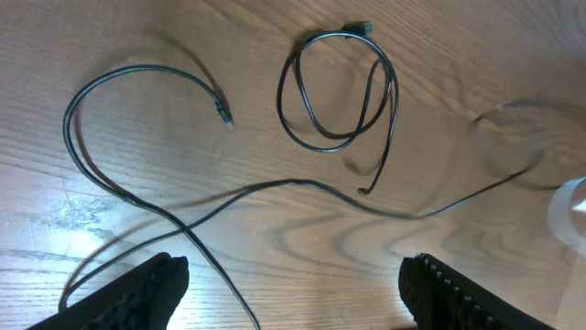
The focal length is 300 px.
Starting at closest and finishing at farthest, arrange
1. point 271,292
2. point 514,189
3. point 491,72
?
point 271,292
point 491,72
point 514,189

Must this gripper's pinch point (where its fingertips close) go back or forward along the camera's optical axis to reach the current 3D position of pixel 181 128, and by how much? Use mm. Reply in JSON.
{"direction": "forward", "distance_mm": 200}

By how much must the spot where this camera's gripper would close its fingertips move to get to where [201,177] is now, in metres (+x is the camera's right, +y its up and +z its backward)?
(-0.097, 0.021, -0.218)

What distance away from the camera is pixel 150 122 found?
11.10 inches

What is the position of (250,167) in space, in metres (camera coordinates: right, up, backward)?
(-0.050, -0.002, -0.335)

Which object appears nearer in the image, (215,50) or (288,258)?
(215,50)

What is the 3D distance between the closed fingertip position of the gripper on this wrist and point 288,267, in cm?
30.6

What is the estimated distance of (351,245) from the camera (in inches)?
16.77

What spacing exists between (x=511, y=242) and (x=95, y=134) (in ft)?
2.501

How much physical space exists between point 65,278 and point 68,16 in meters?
0.231

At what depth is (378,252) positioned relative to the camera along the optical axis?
0.454 m

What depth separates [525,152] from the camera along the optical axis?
58.6cm

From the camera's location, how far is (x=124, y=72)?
265mm

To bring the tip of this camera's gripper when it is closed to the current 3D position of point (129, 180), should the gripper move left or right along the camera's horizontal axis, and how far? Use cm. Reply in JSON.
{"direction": "left", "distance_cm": 15.7}

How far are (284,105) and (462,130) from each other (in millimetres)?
325

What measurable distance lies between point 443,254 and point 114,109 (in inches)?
21.45

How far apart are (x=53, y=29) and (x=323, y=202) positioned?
319 millimetres

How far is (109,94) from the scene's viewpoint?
0.862 ft

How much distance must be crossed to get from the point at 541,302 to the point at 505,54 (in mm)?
657

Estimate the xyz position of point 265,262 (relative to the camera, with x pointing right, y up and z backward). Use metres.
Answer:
(-0.036, -0.120, -0.368)

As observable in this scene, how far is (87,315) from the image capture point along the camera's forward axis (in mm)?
58

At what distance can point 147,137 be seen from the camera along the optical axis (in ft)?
0.929

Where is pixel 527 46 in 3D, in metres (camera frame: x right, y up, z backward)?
(0.415, 0.213, -0.525)

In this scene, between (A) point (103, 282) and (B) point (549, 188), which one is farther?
(B) point (549, 188)

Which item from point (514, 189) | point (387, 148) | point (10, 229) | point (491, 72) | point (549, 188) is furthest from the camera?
point (549, 188)

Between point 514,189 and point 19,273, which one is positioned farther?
point 514,189

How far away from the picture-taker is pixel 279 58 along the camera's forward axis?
0.327m
